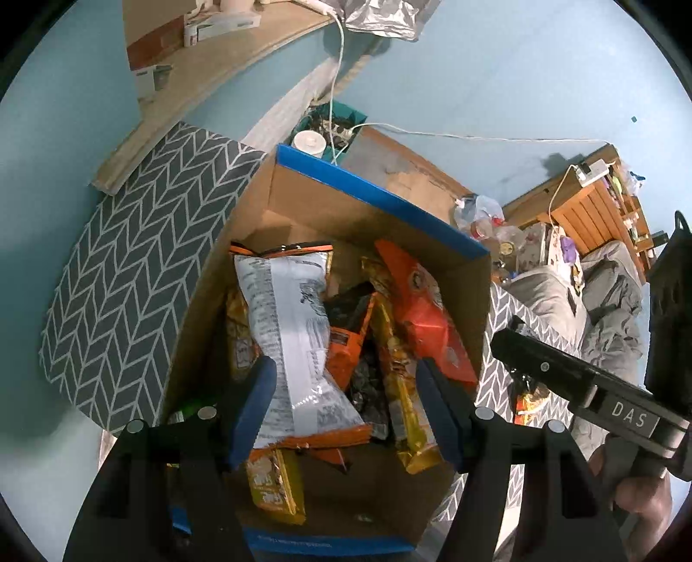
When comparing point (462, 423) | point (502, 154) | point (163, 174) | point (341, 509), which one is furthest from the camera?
point (502, 154)

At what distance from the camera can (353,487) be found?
24.5 cm

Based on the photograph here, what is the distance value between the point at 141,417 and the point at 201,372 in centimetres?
9.8

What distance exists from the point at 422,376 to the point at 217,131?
0.563 m

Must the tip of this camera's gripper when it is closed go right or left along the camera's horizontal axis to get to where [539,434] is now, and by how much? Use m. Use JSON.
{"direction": "right", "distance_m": 0.066}

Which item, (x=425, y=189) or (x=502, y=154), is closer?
(x=502, y=154)

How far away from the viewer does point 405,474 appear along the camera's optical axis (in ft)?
0.719

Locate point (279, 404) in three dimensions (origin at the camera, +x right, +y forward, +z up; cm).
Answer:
(-3.6, 13.8, -6.4)

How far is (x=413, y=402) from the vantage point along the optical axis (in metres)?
0.194

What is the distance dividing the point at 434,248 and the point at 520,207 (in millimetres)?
1344

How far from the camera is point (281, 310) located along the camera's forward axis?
0.510 feet

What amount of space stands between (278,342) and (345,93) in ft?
4.388

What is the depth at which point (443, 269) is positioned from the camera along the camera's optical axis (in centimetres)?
28.9

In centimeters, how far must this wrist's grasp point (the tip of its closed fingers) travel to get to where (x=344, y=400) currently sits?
4.1

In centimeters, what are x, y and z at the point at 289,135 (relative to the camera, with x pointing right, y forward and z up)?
(-23.3, 97.7, 66.9)

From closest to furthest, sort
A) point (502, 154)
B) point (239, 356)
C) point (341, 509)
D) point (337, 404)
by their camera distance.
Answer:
point (337, 404), point (239, 356), point (341, 509), point (502, 154)

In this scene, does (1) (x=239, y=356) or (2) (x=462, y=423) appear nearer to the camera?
(2) (x=462, y=423)

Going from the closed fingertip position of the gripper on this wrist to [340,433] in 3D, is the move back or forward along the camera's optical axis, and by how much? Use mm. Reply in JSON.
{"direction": "forward", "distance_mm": 26}

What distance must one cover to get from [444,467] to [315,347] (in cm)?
16.2

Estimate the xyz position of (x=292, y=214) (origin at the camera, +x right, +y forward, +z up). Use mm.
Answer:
(-56, 275, 84)

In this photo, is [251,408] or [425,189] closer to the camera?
[251,408]

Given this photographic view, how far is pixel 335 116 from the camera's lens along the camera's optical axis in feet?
3.640

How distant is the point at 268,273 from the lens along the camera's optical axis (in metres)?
0.171

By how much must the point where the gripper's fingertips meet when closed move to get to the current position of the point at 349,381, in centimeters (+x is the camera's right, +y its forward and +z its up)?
(0.5, 8.3, -4.1)

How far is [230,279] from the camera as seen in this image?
222 mm

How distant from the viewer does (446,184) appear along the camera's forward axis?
135.5cm

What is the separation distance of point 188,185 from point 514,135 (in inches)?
51.74
